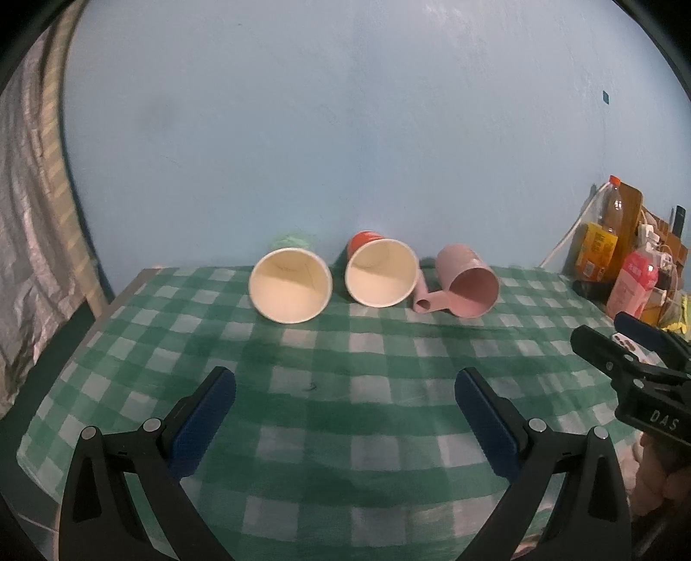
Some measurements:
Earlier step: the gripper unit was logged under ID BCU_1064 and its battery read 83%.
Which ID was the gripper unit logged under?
BCU_1064
Tell me how far into the scene the spot at pixel (467,316) sits, measured from the camera. No need to be exact. Answer in a sentence.
From the lens, the spot at pixel (467,316) is about 32 centimetres away.
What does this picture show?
It shows a table against a pale blue wall with cups and a mug tipped on their sides, bottles and other clutter at the right, and a black gripper in the foreground.
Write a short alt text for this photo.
Cups lying on their sides on a checked tablecloth, seen past a gripper's dark jaws.
Which one is less deep in the scene, the spot at pixel (428,468) or the handle at pixel (433,302)? Answer in a sentence.
Out of the spot at pixel (428,468) and the handle at pixel (433,302), closest to the camera is the spot at pixel (428,468).
